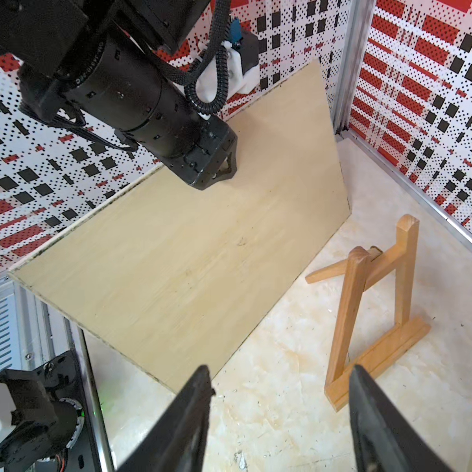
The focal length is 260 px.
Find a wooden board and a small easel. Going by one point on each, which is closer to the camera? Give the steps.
Wooden board: at (167, 272), depth ≈ 31.6 cm
Small easel: at (366, 266), depth ≈ 27.9 cm
Comparison: 27.9 < 31.6
Closer: small easel
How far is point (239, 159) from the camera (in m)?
0.336
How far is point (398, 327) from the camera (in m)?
0.429
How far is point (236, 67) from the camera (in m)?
0.255
